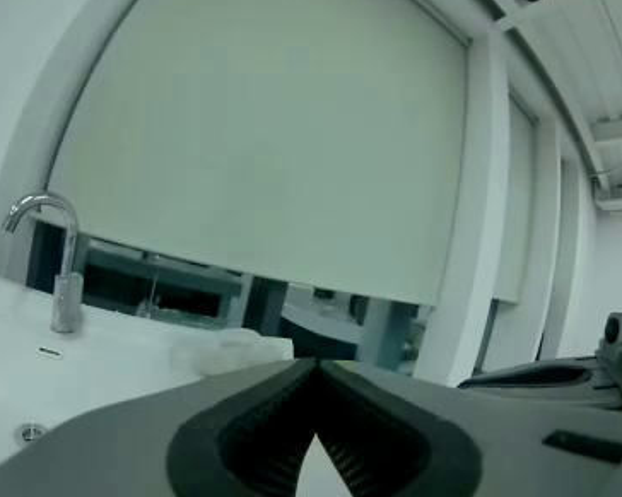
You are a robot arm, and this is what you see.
**Which is closer: the spot at (281,113), the spot at (226,272)?**
The spot at (281,113) is the nearer one.

**how far away is the spot at (226,272) from the spot at (221,286)**
Just about 9.8 cm.

**How much is the distance from the spot at (175,35) to the spot at (301,277)?**
Estimated: 88.9 cm.

